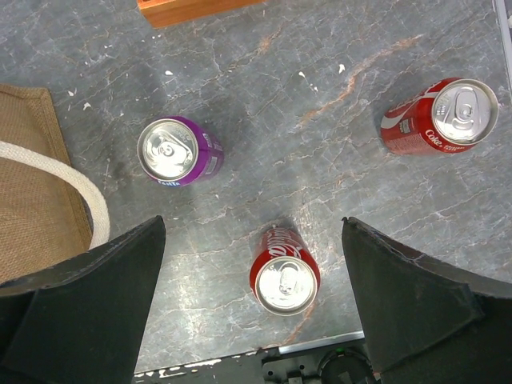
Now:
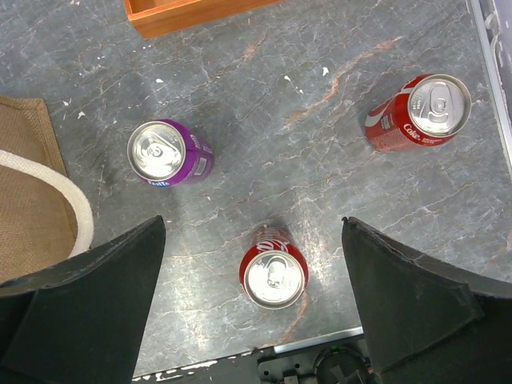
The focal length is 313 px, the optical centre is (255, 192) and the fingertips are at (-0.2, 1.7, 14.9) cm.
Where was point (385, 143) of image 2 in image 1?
[401, 146]
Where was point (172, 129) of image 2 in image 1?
[184, 127]
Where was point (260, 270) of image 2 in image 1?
[272, 276]
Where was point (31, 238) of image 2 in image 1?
[47, 234]
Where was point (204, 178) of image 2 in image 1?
[213, 175]
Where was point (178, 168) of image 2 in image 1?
[190, 168]
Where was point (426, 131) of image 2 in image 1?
[449, 138]
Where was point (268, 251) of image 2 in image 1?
[281, 257]
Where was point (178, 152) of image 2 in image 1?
[190, 152]
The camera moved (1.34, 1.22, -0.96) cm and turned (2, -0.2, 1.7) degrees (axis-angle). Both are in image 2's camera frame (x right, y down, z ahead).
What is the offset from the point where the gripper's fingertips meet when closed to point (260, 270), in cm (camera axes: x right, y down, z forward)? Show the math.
Same point in image 1: (272, 276)
Lens distortion: small
Corrected for the turn = (272, 276) rotated by (-2, 0.2, -1.7) degrees = (276, 287)
Disparity in y = 287 - 270 = 17 px
Pixels from centre = 287 - 192 = 95 px
Depth = (focal length * move down - pixels from centre * move ahead) / disparity = (313 * 1.22 - 95 * (-0.96)) / 17 = (381.86 - (-91.2)) / 17 = 473.06 / 17 = 27.8 cm
Right of the camera = (x - centre x) * depth / focal length = (260 - 255) * 27.8 / 313 = 0.4 cm
Down from the camera = (y - centre y) * depth / focal length = (270 - 192) * 27.8 / 313 = 6.9 cm
Offset = (right, down, depth) - fingertips = (0.4, 6.9, 27.8) - (-0.2, 1.7, 14.9) = (0.6, 5.2, 12.9) cm
Between the fingers? no
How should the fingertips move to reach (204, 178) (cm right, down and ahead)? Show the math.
Same point in image 1: (213, 175)
Lens distortion: small
Corrected for the turn = (213, 175) rotated by (-2, 0.2, -1.7) degrees = (214, 187)
Disparity in x = 214 - 204 = 10 px
Pixels from centre = 214 - 255 = -41 px
Depth = (focal length * move right - pixels from centre * move ahead) / disparity = (313 * 1.34 - (-41) * (-0.96)) / 10 = (419.42 - 39.36) / 10 = 380.06 / 10 = 38.0 cm
Right of the camera = (x - centre x) * depth / focal length = (204 - 255) * 38.0 / 313 = -6.2 cm
Down from the camera = (y - centre y) * depth / focal length = (178 - 192) * 38.0 / 313 = -1.7 cm
Offset = (right, down, depth) - fingertips = (-6.2, -1.7, 38.0) - (-0.2, 1.7, 14.9) = (-6.0, -3.4, 23.1) cm
Between the fingers? no
